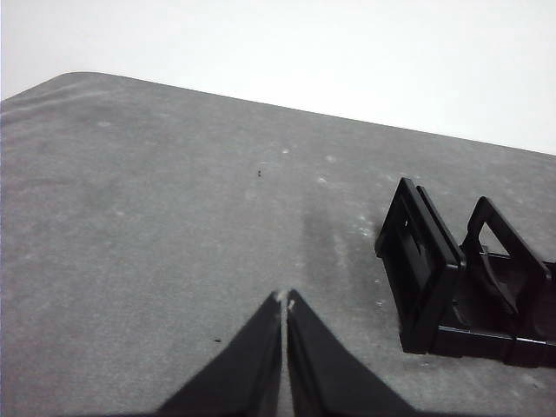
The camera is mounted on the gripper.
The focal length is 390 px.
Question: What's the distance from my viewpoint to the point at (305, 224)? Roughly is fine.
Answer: 393 mm.

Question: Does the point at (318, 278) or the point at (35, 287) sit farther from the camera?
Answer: The point at (318, 278), I'd say.

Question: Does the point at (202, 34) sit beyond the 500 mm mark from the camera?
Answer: Yes.

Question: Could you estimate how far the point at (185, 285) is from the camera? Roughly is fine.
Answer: 294 mm from the camera.

